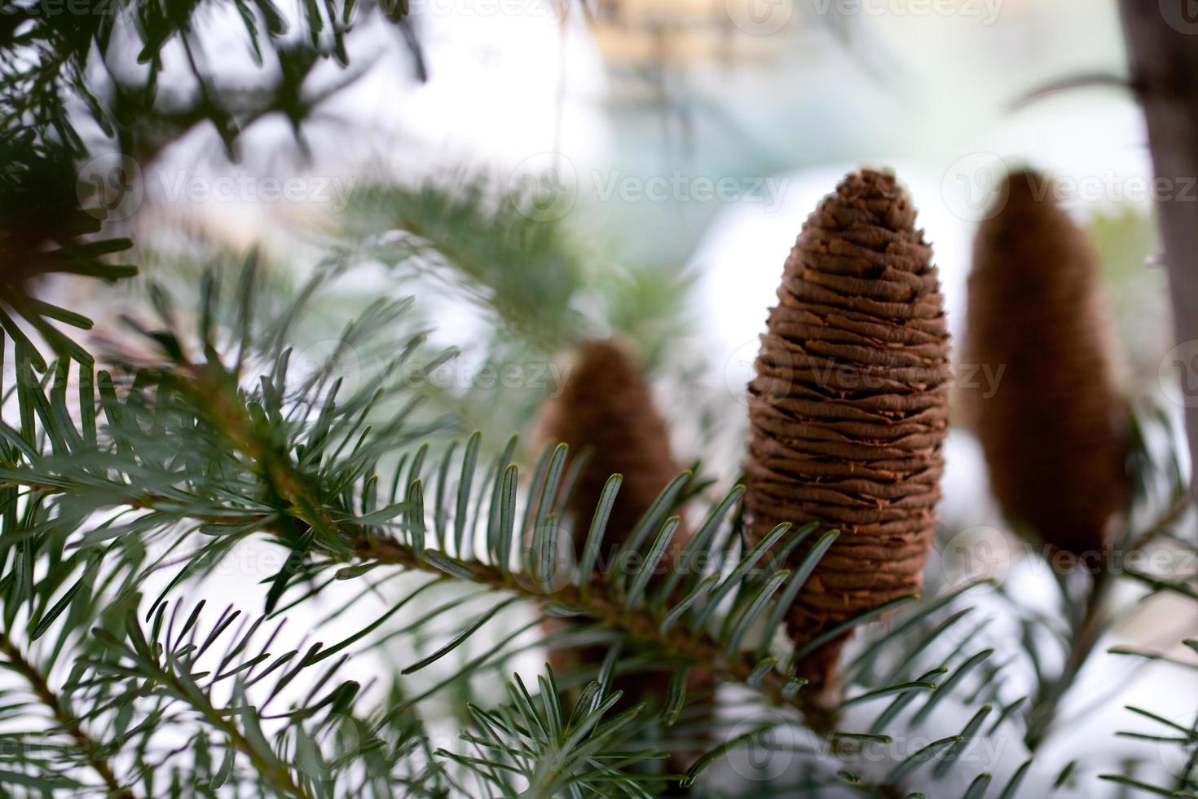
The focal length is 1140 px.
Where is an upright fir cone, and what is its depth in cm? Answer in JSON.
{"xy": [853, 406], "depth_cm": 22.6}
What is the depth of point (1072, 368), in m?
0.302
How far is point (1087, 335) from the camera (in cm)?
30.2
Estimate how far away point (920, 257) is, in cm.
22.8
